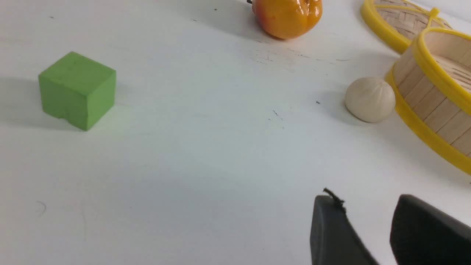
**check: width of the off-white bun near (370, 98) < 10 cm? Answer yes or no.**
yes

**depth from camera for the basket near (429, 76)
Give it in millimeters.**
I'd estimate 363 mm.

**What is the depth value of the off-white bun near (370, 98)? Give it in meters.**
0.349 m from the camera.

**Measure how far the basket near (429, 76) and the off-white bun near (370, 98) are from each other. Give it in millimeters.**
They're about 75 mm apart.

